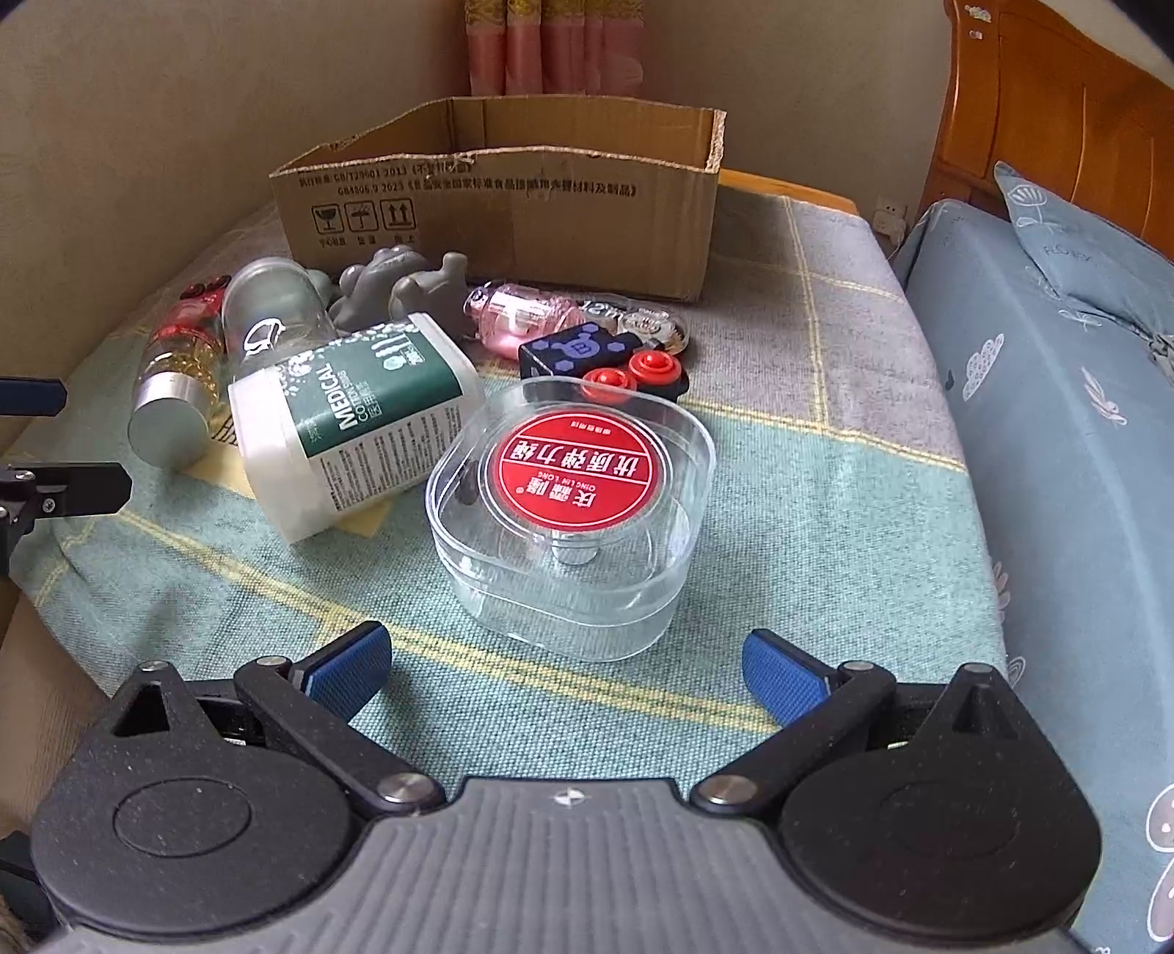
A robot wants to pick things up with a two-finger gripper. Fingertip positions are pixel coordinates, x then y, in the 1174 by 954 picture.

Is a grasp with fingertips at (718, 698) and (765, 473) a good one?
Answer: No

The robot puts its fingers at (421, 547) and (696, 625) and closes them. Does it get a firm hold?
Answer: Yes

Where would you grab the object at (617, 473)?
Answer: [[428, 531], [708, 591]]

